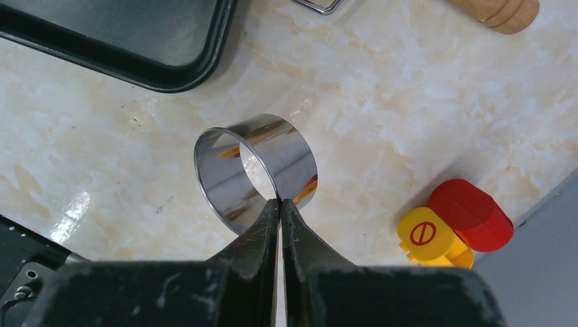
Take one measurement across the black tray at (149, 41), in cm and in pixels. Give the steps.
Actual size ≈ 12.9 cm
Edge pixels: (29, 46), (222, 46)
Size in pixels = 222 − 29 = 193 px
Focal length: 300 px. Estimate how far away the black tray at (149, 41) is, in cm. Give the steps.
Distance from the camera = focal length × actual size / size in pixels = 300 × 12.9 / 193 = 20.1 cm
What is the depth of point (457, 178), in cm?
27.3
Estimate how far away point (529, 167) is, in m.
0.277
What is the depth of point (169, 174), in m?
0.249
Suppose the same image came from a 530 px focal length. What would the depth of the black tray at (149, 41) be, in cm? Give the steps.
Distance from the camera = focal length × actual size / size in pixels = 530 × 12.9 / 193 = 35.4 cm
